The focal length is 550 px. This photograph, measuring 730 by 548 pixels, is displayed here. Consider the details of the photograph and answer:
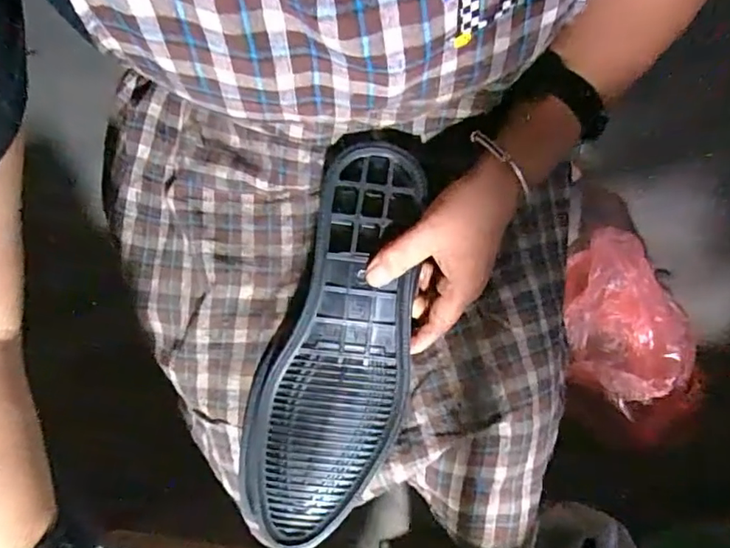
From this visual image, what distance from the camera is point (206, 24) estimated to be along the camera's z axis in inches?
10.44

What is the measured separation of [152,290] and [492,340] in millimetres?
284

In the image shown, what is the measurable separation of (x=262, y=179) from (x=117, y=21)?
0.592 ft

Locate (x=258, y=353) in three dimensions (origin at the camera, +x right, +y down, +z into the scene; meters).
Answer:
(-0.082, 0.062, 0.428)

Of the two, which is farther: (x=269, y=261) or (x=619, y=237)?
(x=619, y=237)

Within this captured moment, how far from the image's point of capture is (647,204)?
925 millimetres

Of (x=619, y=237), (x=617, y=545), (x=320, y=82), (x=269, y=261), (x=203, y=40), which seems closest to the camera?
(x=203, y=40)

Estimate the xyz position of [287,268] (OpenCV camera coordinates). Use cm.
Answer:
(-6.3, -0.4, 45.2)

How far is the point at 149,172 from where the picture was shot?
1.537 ft

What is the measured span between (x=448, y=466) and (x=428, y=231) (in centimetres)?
18.4

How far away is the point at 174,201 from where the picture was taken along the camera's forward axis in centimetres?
44.7

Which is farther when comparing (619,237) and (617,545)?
(619,237)

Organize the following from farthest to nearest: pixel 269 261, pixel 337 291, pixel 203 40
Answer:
pixel 269 261 > pixel 337 291 > pixel 203 40

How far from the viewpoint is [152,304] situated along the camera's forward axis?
0.467 m

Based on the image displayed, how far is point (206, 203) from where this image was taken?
0.454 m

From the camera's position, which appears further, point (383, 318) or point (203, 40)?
point (383, 318)

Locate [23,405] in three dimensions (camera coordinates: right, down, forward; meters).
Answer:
(-0.176, 0.068, 0.290)

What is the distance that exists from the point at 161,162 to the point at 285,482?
282 millimetres

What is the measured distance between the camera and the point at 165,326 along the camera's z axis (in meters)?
0.466

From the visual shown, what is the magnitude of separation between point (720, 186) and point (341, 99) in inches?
30.48

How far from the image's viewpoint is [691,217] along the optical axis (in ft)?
2.861

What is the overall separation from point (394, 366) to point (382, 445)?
0.059 metres

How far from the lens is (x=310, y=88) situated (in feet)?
1.018
